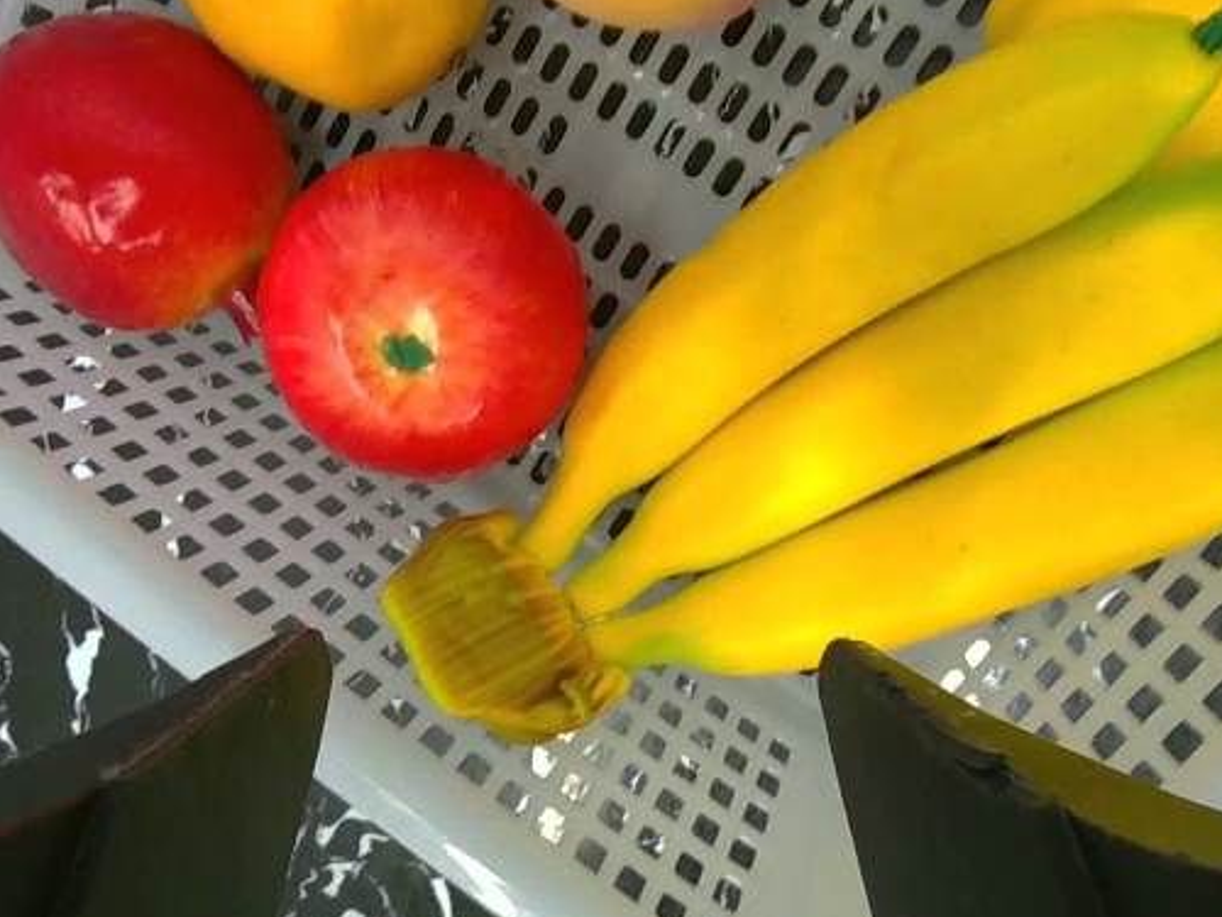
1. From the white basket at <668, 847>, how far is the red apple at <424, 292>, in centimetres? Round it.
Approximately 14 cm.
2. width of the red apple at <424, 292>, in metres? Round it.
About 0.07 m, judging by the image.
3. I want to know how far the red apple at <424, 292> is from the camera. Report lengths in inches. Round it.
Its depth is about 8 in.
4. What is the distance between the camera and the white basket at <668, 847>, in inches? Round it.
The white basket at <668, 847> sits about 9 in away.
